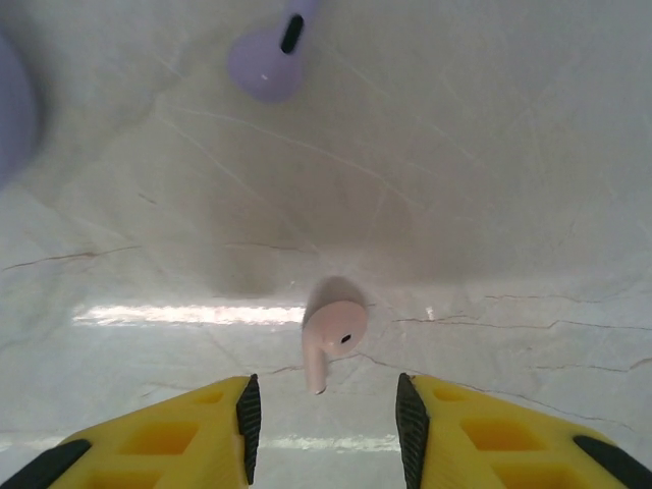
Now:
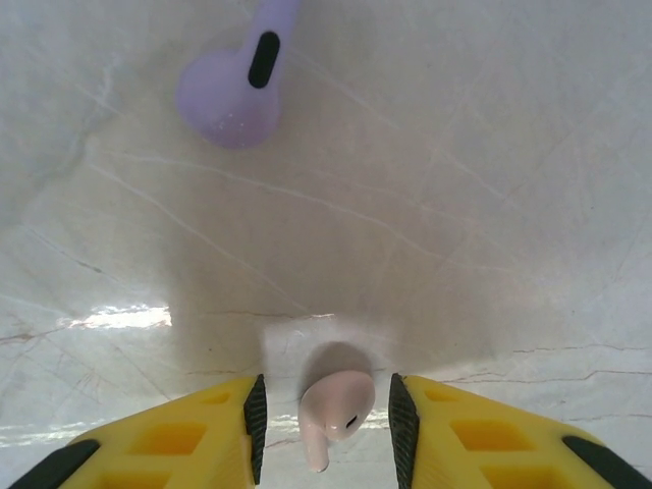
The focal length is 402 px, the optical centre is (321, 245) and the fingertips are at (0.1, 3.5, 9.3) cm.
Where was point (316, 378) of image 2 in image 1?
[318, 307]
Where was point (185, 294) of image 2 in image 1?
[218, 226]
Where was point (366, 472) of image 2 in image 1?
[359, 405]
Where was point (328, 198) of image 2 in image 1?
[334, 151]
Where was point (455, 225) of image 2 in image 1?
[435, 180]
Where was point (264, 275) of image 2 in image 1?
[281, 214]
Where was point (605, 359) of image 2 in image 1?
[565, 309]
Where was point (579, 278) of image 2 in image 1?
[538, 233]
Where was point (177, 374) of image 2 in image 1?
[205, 297]
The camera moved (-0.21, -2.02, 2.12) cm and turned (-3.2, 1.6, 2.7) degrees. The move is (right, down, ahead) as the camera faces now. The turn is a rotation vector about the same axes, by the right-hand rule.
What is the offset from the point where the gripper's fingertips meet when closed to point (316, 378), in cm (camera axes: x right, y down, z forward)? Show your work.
Same point in image 1: (318, 307)
Lens distortion: small
With the camera's turn undone = (318, 307) rotated by (3.2, -1.6, -2.7) degrees = (309, 285)
Disparity in y = 285 − 378 = -93 px
Pixels from centre = 285 − 245 = 40 px
Depth = (focal length × move down − pixels from centre × move ahead) ÷ disparity = (402 × (-2.02) − 40 × 2.12) ÷ (-93) = (-812.04 − 84.8) ÷ (-93) = -896.84 ÷ (-93) = 9.6 cm
Right of the camera = (x − centre x) × depth ÷ focal length = (316 − 321) × 9.6 ÷ 402 = -0.1 cm
Down from the camera = (y − centre y) × depth ÷ focal length = (378 − 245) × 9.6 ÷ 402 = 3.2 cm
Offset = (right, down, depth) − fingertips = (-0.1, 3.2, 9.6) − (0.1, 3.5, 9.3) = (-0.2, -0.3, 0.3) cm
Between the fingers? yes
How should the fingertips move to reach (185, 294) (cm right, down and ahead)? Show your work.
Same point in image 1: (218, 226)
Lens distortion: small
With the camera's turn undone = (218, 226) rotated by (3.2, -1.6, -2.7) degrees = (204, 208)
Disparity in y = 208 − 294 = -86 px
Pixels from centre = 208 − 245 = -37 px
Depth = (focal length × move down − pixels from centre × move ahead) ÷ disparity = (402 × (-2.02) − (-37) × 2.12) ÷ (-86) = (-812.04 − (-78.44)) ÷ (-86) = -733.6 ÷ (-86) = 8.5 cm
Right of the camera = (x − centre x) × depth ÷ focal length = (185 − 321) × 8.5 ÷ 402 = -2.9 cm
Down from the camera = (y − centre y) × depth ÷ focal length = (294 − 245) × 8.5 ÷ 402 = 1.0 cm
Offset = (right, down, depth) − fingertips = (-2.9, 1.0, 8.5) − (0.1, 3.5, 9.3) = (-3.0, -2.5, -0.8) cm
Between the fingers? no
